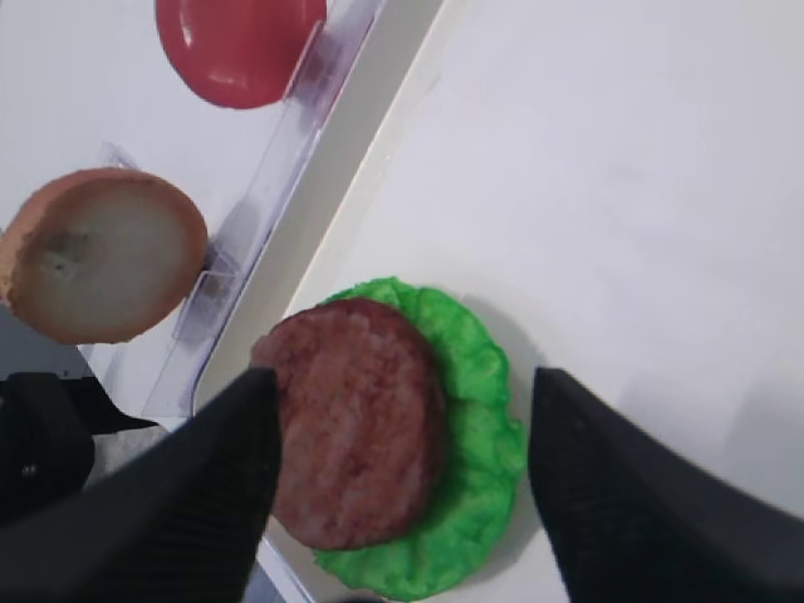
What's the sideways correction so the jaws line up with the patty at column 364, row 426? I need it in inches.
Left by 0.5 in
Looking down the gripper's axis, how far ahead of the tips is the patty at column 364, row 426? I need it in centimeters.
7.2 cm
